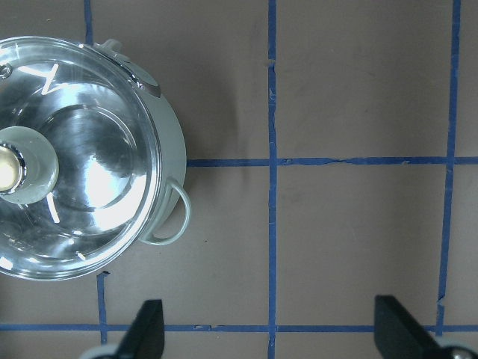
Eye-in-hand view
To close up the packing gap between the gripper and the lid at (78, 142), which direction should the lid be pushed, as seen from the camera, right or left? right
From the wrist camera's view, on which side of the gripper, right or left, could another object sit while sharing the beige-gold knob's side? left
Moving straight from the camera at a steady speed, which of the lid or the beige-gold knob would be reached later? the lid
